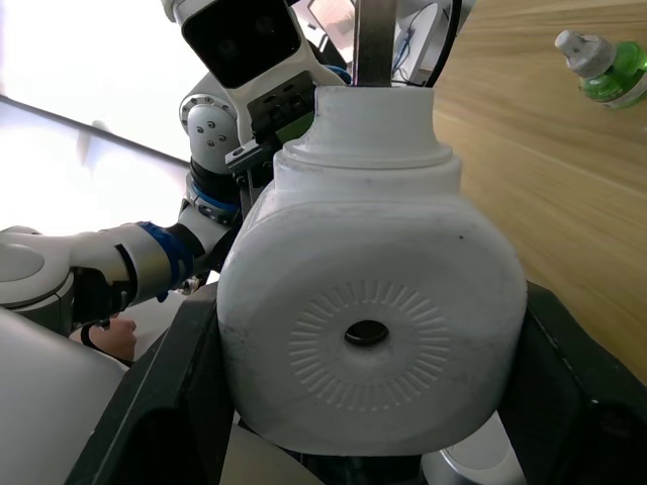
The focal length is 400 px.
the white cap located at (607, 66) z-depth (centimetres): 28
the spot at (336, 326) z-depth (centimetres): 7
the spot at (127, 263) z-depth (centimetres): 29
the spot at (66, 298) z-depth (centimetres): 25
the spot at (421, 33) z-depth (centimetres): 82
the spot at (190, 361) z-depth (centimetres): 6
